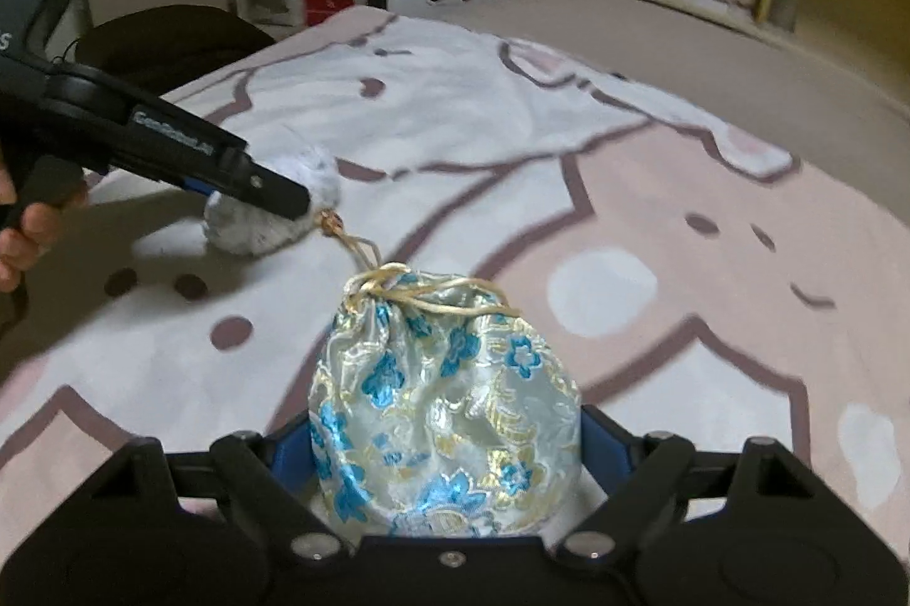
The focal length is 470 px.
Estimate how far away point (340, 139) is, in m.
0.305
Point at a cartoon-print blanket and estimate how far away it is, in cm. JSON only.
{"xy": [719, 293], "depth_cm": 22.0}
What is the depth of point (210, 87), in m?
0.361
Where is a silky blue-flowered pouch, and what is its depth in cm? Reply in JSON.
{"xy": [444, 411], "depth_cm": 11.7}
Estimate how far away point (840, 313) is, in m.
0.211
